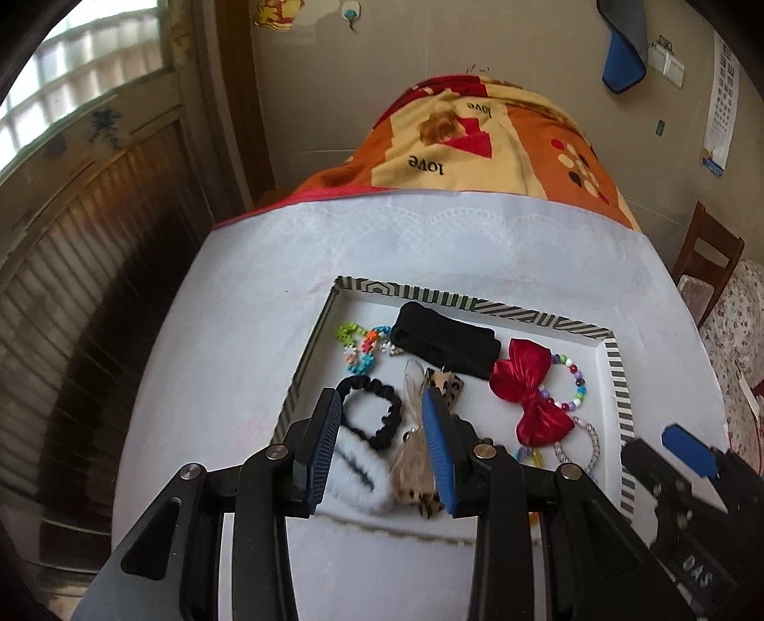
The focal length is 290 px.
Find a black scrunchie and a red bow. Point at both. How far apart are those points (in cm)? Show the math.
Black scrunchie: at (380, 441), depth ≈ 23.0 cm
Red bow: at (515, 378), depth ≈ 25.3 cm
Offset across the image ≈ 13.5 cm
Depth offset = 25.3 - 23.0 = 2.3 cm
Total distance = sqrt(offset across the image^2 + depth offset^2) = sqrt(13.5^2 + 2.3^2) = 13.7 cm
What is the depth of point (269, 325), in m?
0.309
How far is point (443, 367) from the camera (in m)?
0.271
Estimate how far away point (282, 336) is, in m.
0.302
